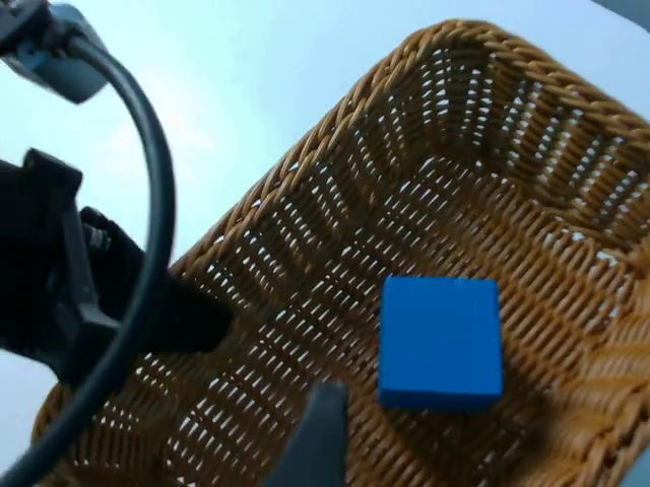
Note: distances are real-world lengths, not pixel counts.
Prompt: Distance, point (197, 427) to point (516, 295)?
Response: roughly 20.6 centimetres

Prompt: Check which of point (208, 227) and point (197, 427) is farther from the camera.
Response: point (208, 227)

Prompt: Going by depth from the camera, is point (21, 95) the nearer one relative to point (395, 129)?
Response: no

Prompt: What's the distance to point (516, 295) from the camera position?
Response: roughly 37.5 centimetres

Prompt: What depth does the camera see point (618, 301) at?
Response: roughly 35.7 centimetres

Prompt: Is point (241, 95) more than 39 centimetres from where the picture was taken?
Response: yes

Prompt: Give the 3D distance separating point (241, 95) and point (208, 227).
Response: roughly 12.4 centimetres

